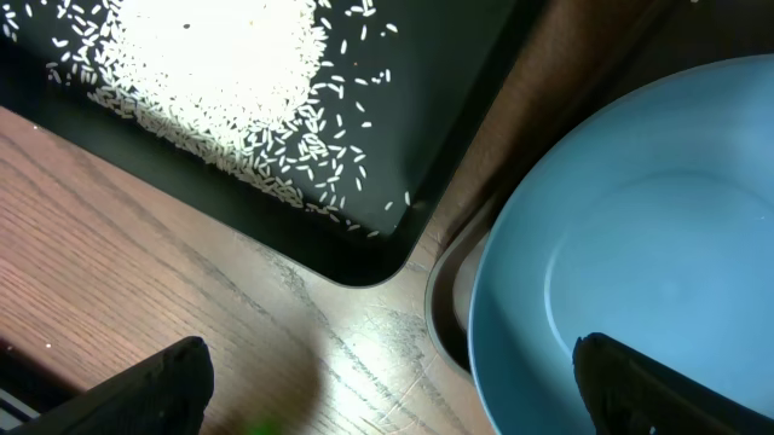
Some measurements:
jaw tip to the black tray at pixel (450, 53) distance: 0.145 m
